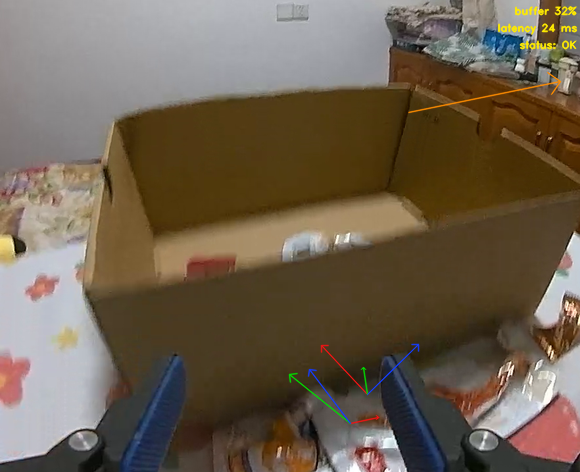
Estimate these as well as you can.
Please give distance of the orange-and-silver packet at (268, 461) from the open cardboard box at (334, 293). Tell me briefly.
~10 cm
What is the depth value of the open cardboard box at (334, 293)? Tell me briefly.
Maybe 18 cm.
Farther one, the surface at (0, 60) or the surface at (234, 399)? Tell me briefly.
Farther: the surface at (0, 60)
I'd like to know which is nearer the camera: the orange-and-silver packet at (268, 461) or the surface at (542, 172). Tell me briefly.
It looks like the orange-and-silver packet at (268, 461) is nearer.
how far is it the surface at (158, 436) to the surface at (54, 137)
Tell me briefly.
Around 214 cm.
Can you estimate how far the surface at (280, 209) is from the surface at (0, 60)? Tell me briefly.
194 cm
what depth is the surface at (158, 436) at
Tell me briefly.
It's roughly 8 cm from the lens.
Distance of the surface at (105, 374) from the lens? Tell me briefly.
25 cm from the camera.
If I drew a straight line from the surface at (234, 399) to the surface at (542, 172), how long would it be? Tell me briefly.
Roughly 27 cm in a straight line.
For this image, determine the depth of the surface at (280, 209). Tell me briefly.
Roughly 42 cm.
